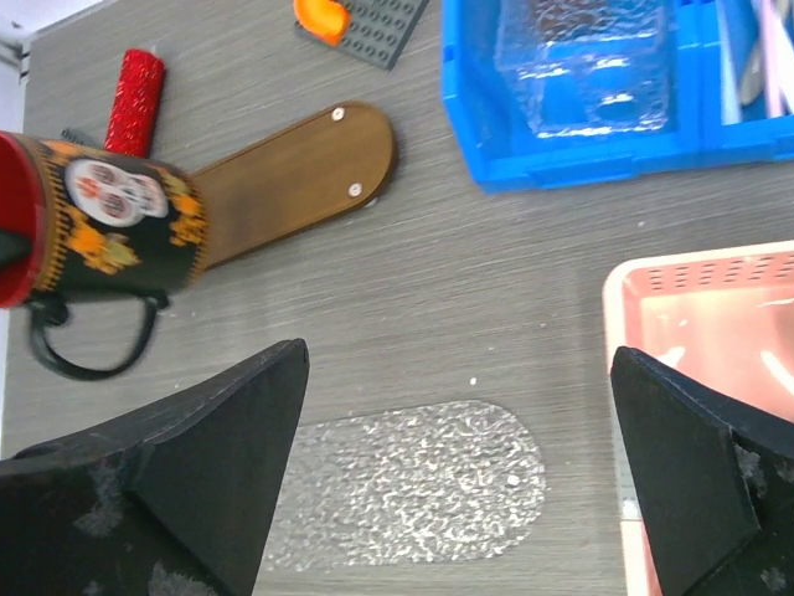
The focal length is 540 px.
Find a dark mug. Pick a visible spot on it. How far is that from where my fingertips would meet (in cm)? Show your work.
Where the fingertips would meet: at (454, 360), depth ~ 14.9 cm
Dark mug: at (106, 211), depth ~ 32.8 cm
Forward = object depth - fingertip depth = 32.8 - 14.9 = 17.9 cm
Right of the fingertips ~ -21.9 cm
Down from the fingertips ~ -7.1 cm
Total distance = sqrt(forward**2 + right**2 + down**2) = sqrt(17.9**2 + (-21.9)**2 + (-7.1)**2) = 29.2 cm
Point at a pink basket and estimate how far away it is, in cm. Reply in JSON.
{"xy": [720, 311], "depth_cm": 36.2}
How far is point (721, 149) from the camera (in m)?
0.33
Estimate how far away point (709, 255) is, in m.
0.29
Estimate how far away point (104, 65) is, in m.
0.65
